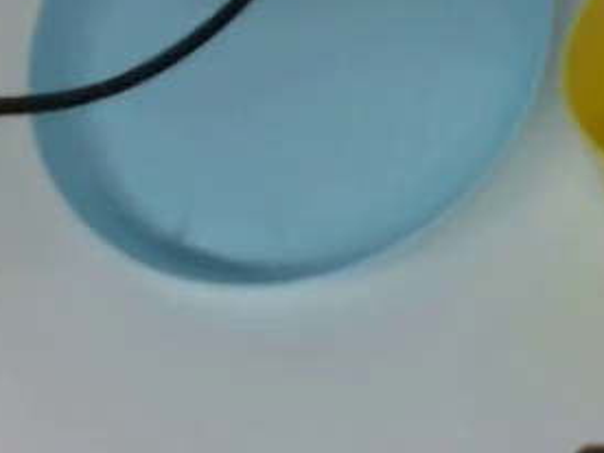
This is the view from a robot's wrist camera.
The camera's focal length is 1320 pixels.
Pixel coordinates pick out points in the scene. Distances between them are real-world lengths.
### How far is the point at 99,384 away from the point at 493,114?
0.160 metres

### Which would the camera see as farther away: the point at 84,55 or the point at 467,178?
the point at 84,55

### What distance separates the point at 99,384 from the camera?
0.447 metres

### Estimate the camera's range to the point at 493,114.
0.437 metres

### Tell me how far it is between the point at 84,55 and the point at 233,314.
0.128 metres

